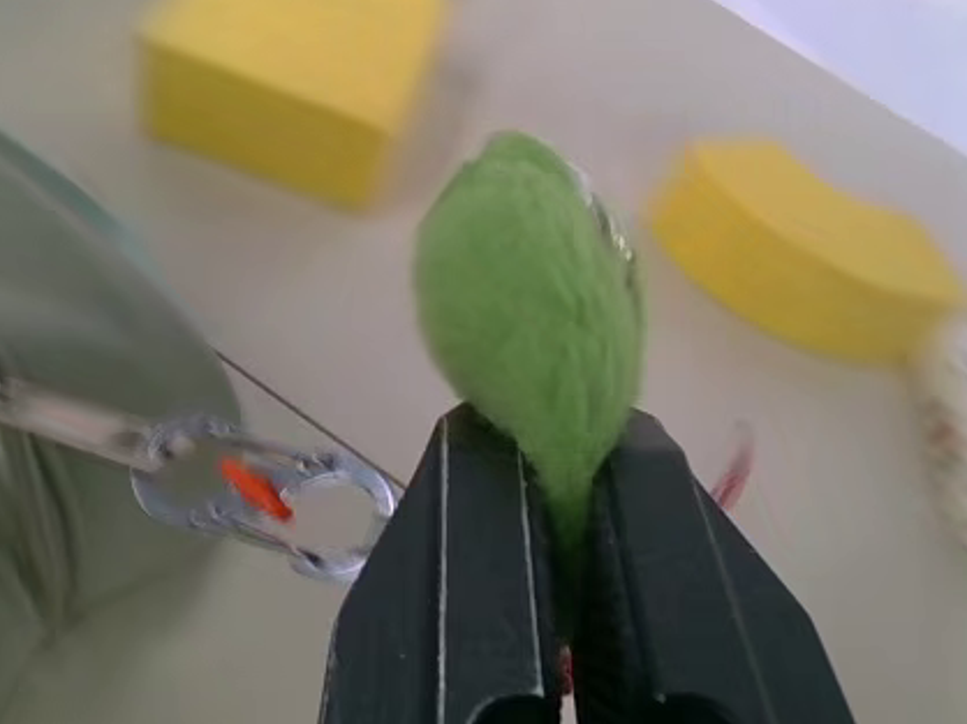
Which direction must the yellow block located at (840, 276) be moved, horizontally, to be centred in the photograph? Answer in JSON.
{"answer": "left"}
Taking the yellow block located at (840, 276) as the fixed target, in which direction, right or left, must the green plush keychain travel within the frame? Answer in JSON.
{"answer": "right"}
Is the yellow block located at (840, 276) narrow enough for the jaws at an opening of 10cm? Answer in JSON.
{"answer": true}
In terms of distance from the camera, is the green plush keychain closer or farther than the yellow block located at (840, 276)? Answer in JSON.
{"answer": "closer"}
